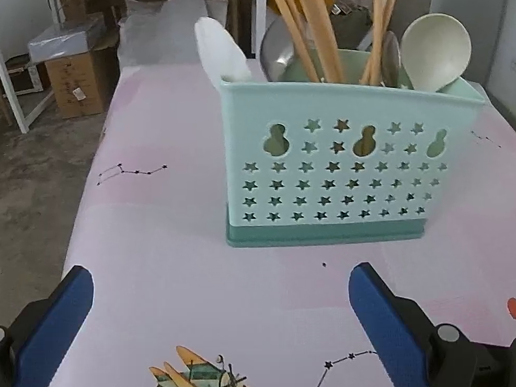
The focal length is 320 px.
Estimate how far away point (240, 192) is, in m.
0.228
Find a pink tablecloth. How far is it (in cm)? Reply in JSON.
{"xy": [179, 266], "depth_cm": 25.2}
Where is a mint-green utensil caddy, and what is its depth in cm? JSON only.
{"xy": [341, 167], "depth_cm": 20.9}
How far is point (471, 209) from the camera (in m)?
0.277
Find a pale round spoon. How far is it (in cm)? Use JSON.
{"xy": [435, 52], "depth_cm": 18.7}
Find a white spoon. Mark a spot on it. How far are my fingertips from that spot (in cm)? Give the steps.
Where the fingertips would meet: pixel (221, 263), depth ≈ 13.1 cm
White spoon: pixel (220, 52), depth ≈ 18.0 cm
Forward = object depth − fingertip depth = 18.0 − 13.1 = 4.9 cm
Right of the fingertips ≈ 0.0 cm
Down from the fingertips ≈ -11.0 cm
Total distance = √(forward² + right² + down²) = √(4.9² + 0.0² + (-11.0)²) = 12.0 cm
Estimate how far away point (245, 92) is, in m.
0.175
